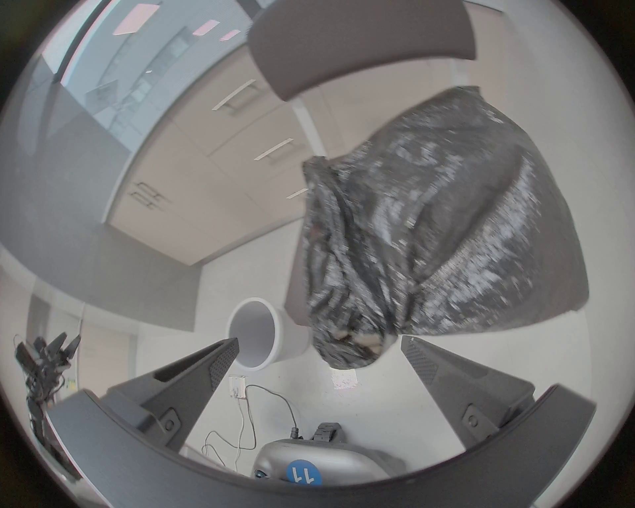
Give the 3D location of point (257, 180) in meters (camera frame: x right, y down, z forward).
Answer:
(-0.240, -0.301, 0.647)

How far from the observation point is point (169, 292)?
88.5cm

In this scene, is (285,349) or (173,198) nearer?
(285,349)

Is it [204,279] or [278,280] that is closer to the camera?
[278,280]

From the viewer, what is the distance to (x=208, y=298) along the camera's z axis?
1015 mm

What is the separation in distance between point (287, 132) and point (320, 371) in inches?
34.06

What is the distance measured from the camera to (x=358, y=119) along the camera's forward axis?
48.3cm

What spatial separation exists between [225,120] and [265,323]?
759mm

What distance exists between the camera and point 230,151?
1.692 ft

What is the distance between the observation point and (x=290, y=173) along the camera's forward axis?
64.4cm

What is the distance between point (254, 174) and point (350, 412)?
0.96m

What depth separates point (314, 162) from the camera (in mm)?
303

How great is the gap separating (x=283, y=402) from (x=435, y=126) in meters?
0.92

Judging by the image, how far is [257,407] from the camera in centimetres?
58.8

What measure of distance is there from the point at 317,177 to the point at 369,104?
435mm

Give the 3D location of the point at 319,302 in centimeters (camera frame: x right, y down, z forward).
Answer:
(0.3, 5.7, 19.9)

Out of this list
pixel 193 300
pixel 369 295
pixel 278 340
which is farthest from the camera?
pixel 193 300

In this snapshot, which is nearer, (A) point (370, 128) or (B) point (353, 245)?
(B) point (353, 245)

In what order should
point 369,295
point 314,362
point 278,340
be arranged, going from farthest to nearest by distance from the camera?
point 314,362
point 278,340
point 369,295

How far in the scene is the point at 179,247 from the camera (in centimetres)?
90.1

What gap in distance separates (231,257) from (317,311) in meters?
1.05

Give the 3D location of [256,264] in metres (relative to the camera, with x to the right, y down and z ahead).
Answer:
(-0.347, 0.056, 0.951)

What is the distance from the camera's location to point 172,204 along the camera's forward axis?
2.094 feet
